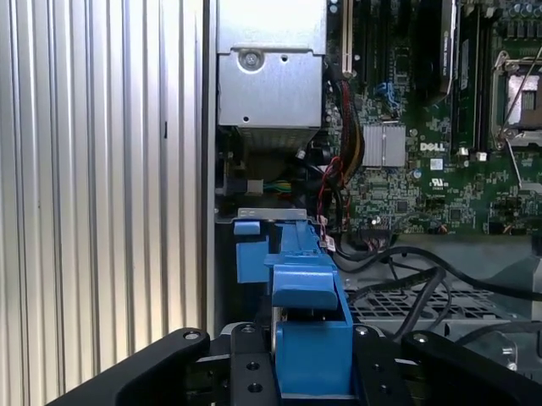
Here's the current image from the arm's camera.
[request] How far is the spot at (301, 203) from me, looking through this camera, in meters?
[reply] 0.301m
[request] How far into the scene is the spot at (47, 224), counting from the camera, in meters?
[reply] 0.363m
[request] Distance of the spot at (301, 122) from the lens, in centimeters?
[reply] 20.5cm
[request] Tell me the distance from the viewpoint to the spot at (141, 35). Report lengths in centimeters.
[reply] 36.0cm
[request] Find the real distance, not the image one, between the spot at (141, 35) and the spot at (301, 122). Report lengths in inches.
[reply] 10.2in
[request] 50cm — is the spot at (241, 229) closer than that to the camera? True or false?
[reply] true
